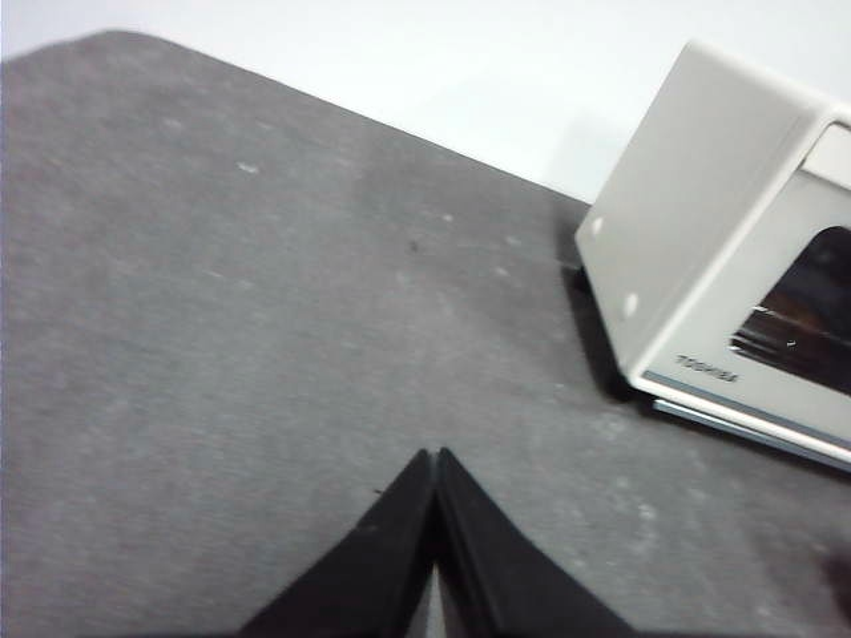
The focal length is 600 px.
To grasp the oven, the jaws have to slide right.
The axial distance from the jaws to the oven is 21 centimeters.
